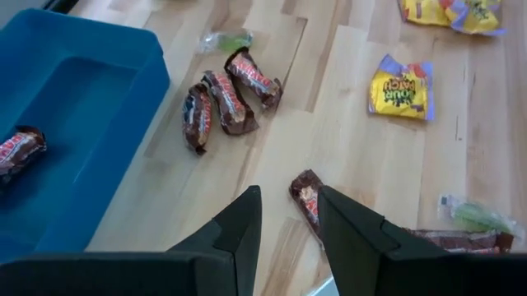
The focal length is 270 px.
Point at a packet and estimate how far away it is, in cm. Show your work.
Position in the image: (401, 93)
Endpoints: (371, 82), (433, 90)
Apparent span = sqrt((433 - 371)**2 + (90 - 82)**2) = 63 px
Real span ~ 7.1 cm
Distance = focal length * real span / apparent span = 270 * 7.1 / 63 = 30.4 cm
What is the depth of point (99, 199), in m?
0.265
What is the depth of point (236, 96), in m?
0.312
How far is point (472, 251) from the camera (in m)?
0.233
